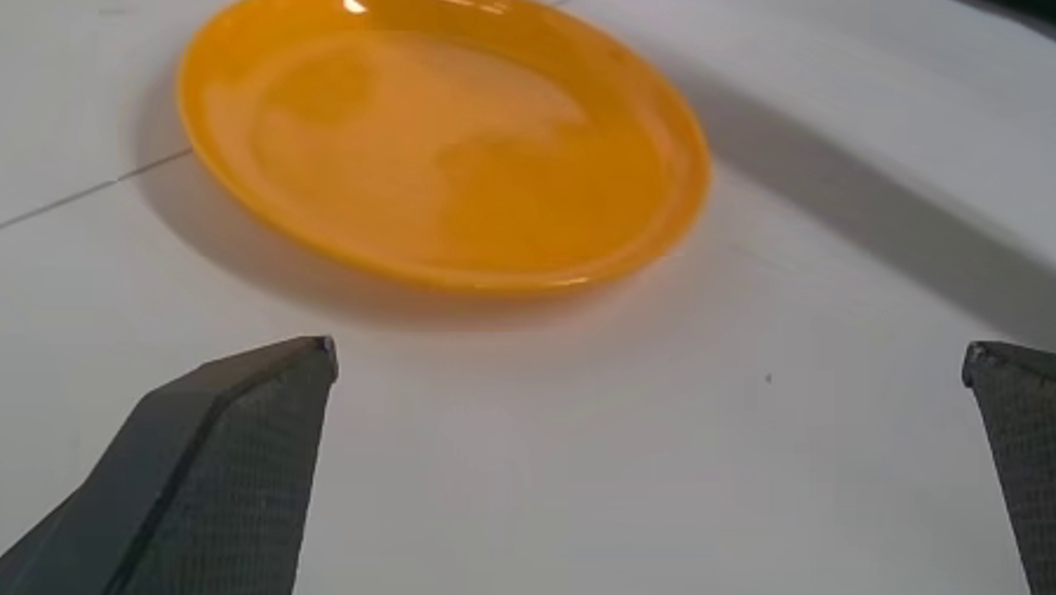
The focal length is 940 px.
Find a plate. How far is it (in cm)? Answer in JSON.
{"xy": [436, 130], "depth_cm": 35.3}
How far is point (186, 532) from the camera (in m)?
0.067
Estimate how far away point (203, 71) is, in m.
0.316
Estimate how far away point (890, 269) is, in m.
0.369
